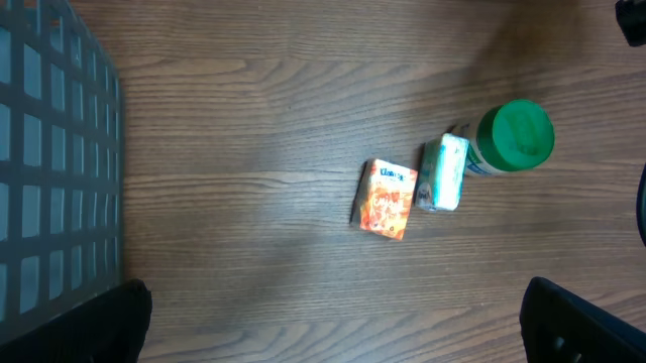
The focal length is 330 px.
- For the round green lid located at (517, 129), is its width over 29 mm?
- yes
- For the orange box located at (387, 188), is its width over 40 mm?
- yes
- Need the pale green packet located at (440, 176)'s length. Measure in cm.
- It's about 7.6 cm long.
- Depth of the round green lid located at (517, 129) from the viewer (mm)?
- Roughly 301 mm.
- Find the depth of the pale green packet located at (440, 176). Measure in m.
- Its depth is about 0.323 m.
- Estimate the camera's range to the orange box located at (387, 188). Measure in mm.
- That's 336 mm.
